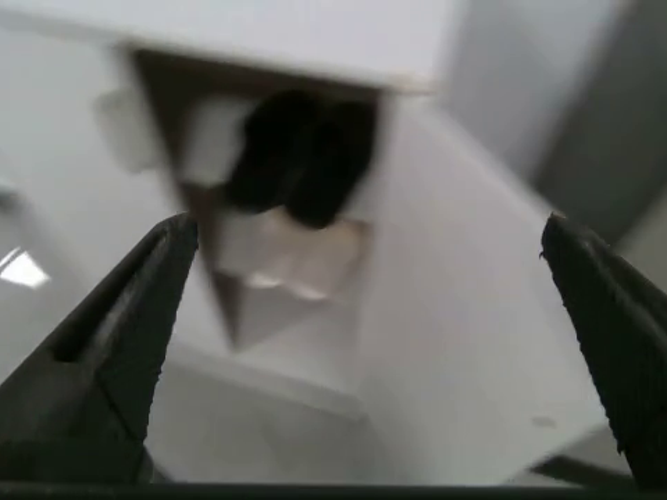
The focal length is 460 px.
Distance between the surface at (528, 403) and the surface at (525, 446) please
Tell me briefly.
Around 2.7 in, point to point.
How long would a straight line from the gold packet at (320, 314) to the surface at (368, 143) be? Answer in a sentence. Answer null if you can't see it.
null
